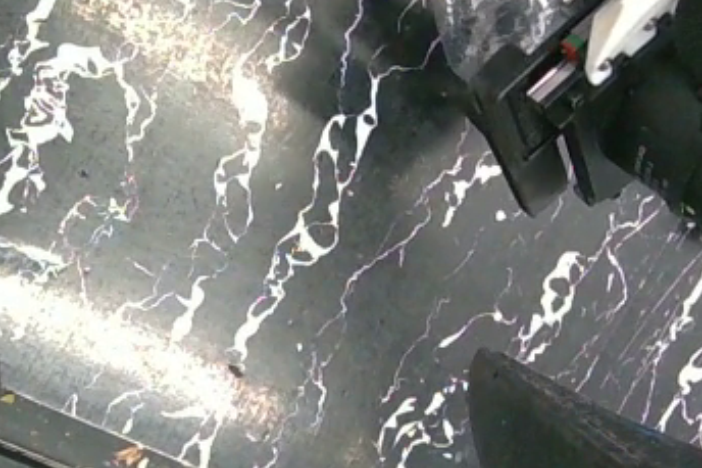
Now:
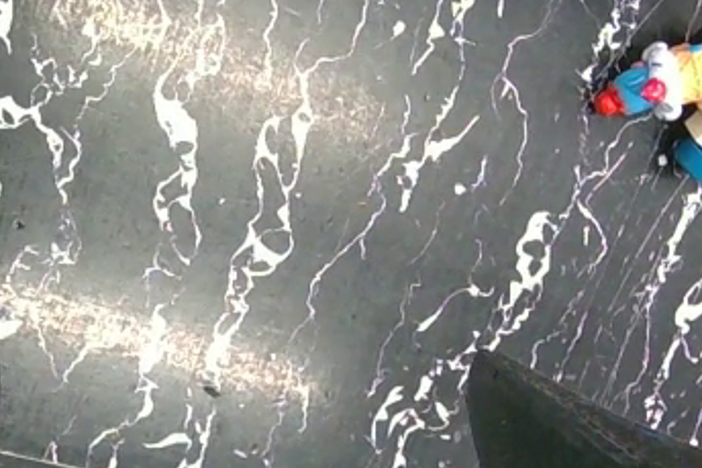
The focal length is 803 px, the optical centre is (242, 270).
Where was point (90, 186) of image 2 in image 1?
[157, 149]
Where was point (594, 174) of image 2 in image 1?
[627, 224]
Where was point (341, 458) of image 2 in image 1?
[346, 459]
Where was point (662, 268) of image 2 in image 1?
[674, 327]
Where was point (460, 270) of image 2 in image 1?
[488, 294]
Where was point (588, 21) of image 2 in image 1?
hidden
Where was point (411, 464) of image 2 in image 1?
out of view
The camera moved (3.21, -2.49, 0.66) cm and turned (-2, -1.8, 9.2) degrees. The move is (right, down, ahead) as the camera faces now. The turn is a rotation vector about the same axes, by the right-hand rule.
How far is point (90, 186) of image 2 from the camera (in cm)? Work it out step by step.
Same point in image 1: (157, 149)
Lens distortion: small
With the camera's turn undone = (157, 149) rotated by (2, 1.8, -9.2) degrees = (161, 134)
Disparity in x = 161 - 90 = 71 px
Pixels from centre = 161 - 242 = -81 px
Depth = (focal length * move right - pixels from centre * move ahead) / disparity = (803 * 3.21 - (-81) * 0.66) / 71 = (2577.63 - (-53.46)) / 71 = 2631.09 / 71 = 37.1 cm
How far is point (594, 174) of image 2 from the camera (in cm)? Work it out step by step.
Same point in image 1: (627, 224)
Lens distortion: small
With the camera's turn undone = (627, 224) rotated by (2, 1.8, -9.2) degrees = (645, 131)
Disparity in x = 645 - 594 = 51 px
Pixels from centre = 645 - 242 = 403 px
Depth = (focal length * move right - pixels from centre * move ahead) / disparity = (803 * 3.21 - 403 * 0.66) / 51 = (2577.63 - 265.98) / 51 = 2311.65 / 51 = 45.3 cm
